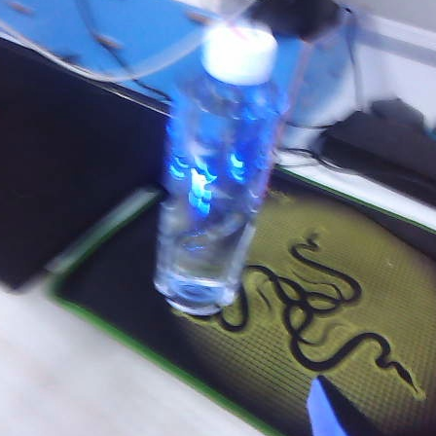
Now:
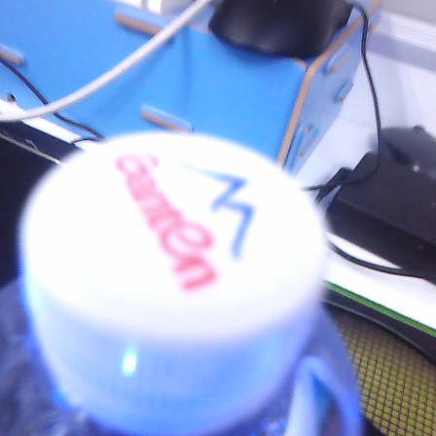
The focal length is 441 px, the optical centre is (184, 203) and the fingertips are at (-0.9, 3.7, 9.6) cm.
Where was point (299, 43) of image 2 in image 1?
[303, 30]
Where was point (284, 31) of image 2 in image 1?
[294, 22]
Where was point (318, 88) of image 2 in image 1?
[317, 60]
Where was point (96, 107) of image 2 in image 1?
[169, 77]
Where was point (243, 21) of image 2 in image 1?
[270, 17]
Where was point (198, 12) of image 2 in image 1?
[243, 12]
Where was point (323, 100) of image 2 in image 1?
[321, 71]
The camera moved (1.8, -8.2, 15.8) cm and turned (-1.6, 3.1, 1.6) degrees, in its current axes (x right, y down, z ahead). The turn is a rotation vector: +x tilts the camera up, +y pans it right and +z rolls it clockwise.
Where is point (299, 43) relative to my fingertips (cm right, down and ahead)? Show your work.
In image 1: (303, 30)
Lens distortion: small, but the parallax is too slight for a reliable depth
Depth ~ 23.9 cm
Right of the camera = (x - centre x) * depth / focal length = (299 - 184) * 23.9 / 441 = 6.2 cm
Down from the camera = (y - centre y) * depth / focal length = (43 - 203) * 23.9 / 441 = -8.7 cm
From the fingertips = (right, down, depth) - fingertips = (6.2, -8.7, 23.9) - (-0.9, 3.7, 9.6) = (7.1, -12.4, 14.3) cm
Would closing now pinch that exact spot? no
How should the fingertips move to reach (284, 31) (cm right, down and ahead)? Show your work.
In image 1: (294, 22)
Lens distortion: small, but the parallax is too slight for a reliable depth
Depth ~ 23.7 cm
Right of the camera = (x - centre x) * depth / focal length = (284 - 184) * 23.7 / 441 = 5.4 cm
Down from the camera = (y - centre y) * depth / focal length = (31 - 203) * 23.7 / 441 = -9.2 cm
From the fingertips = (right, down, depth) - fingertips = (5.4, -9.2, 23.7) - (-0.9, 3.7, 9.6) = (6.3, -12.9, 14.1) cm
Would closing now pinch that exact spot? no
